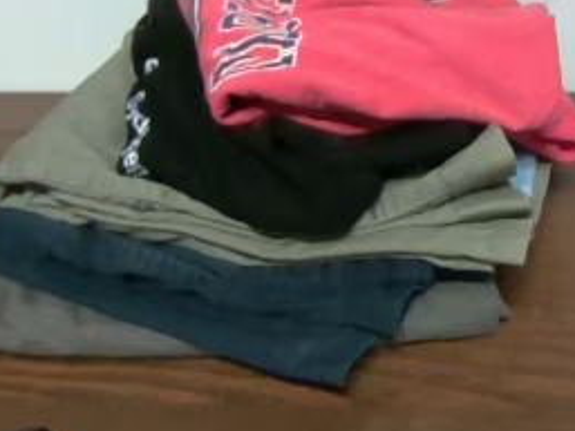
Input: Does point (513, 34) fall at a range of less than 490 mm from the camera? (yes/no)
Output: yes
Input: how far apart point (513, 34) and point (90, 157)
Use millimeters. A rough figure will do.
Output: 219 mm
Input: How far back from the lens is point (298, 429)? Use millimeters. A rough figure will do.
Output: 313 mm
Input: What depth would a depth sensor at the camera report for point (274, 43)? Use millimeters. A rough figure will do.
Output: 363 mm
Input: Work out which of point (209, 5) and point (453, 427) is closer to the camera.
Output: point (453, 427)
